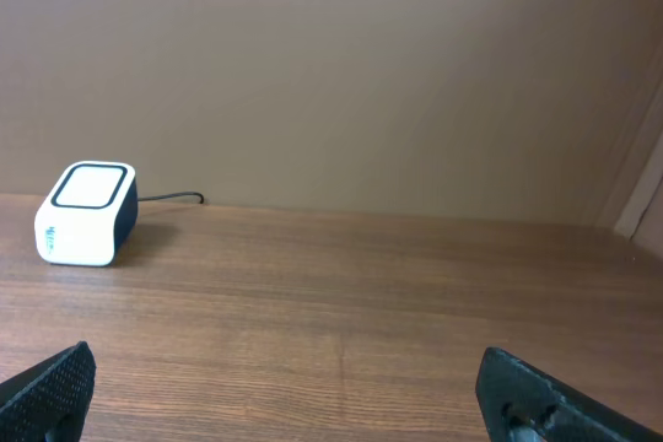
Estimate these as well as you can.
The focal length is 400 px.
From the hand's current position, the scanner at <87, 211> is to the left.
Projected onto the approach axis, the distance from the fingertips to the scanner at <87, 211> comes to 13.3 inches.
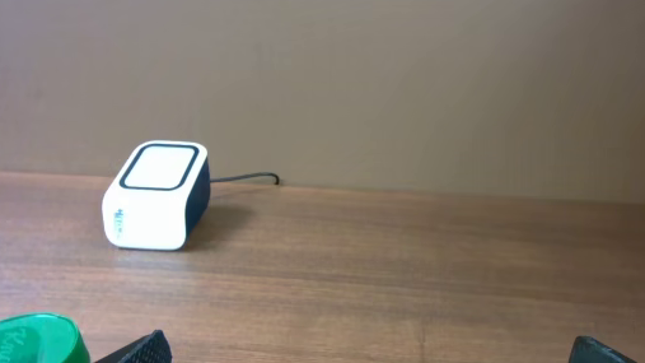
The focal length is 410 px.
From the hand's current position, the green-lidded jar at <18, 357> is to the left.
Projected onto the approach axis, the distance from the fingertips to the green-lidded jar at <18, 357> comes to 3.4 inches.
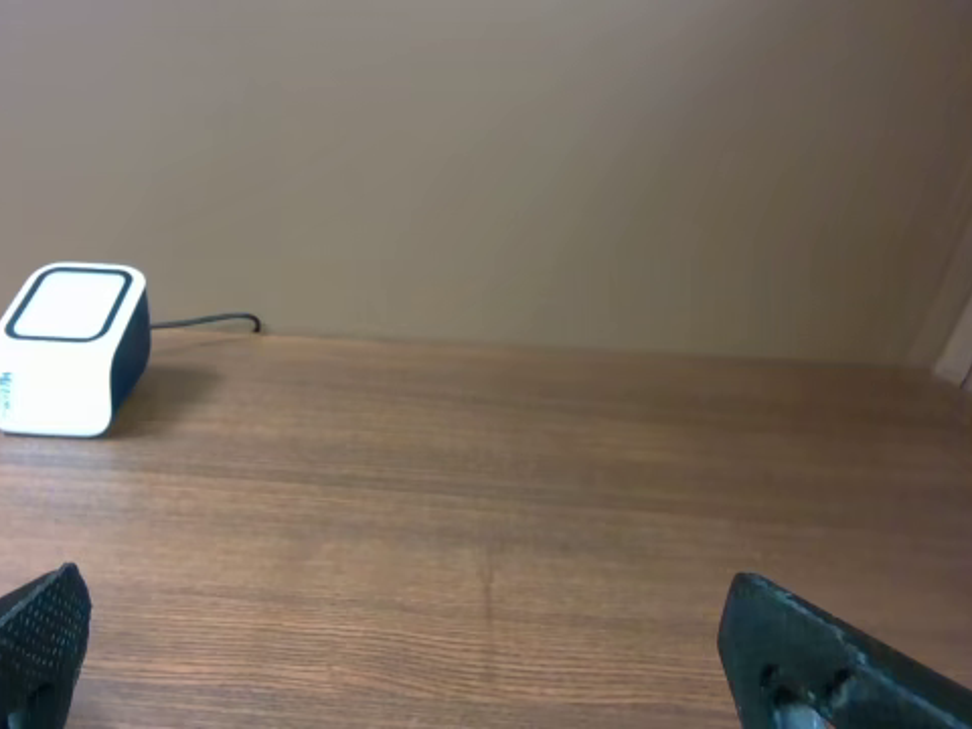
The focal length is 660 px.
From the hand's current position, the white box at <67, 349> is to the left.
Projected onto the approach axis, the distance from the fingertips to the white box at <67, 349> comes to 13.1 inches.
